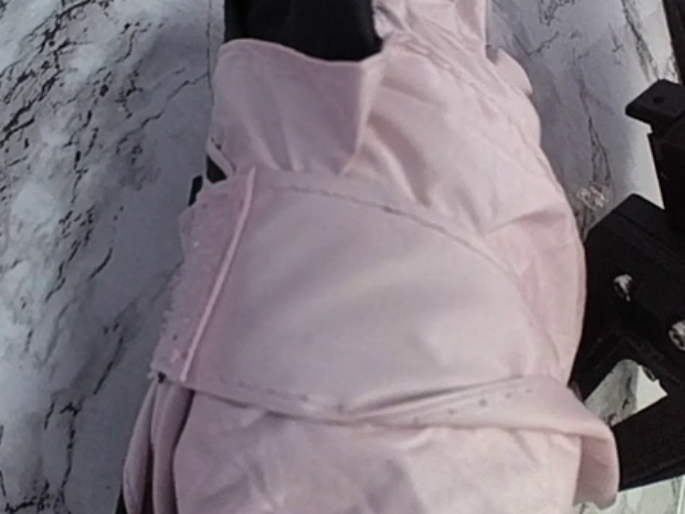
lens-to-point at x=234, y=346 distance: 2.5 in.
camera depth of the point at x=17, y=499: 3.2 in.
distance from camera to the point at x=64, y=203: 4.1 in.
